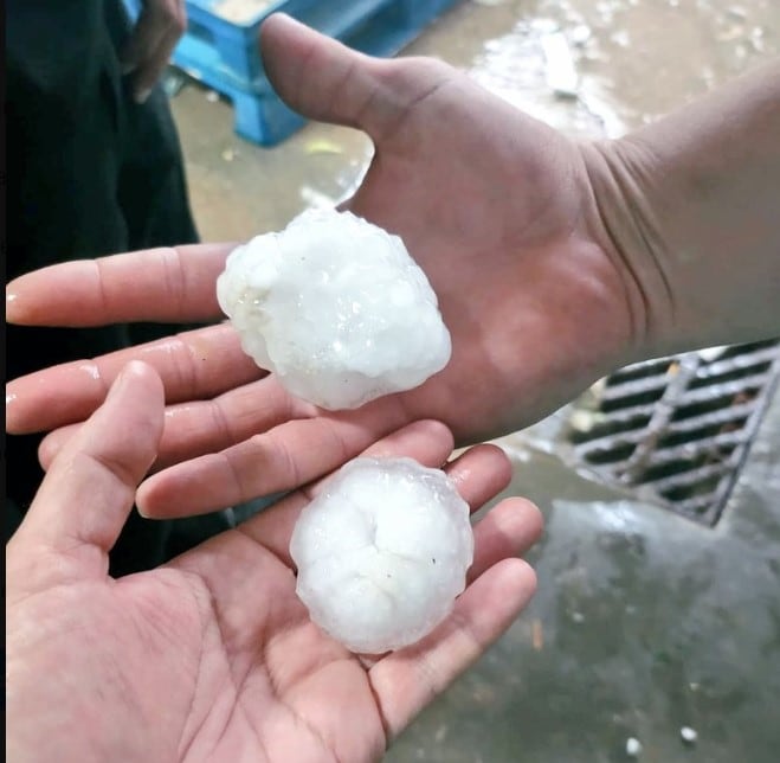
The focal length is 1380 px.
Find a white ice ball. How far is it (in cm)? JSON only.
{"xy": [335, 309], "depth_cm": 38.7}
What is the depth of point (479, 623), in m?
0.366
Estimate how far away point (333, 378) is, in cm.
38.2
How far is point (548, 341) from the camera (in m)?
0.415
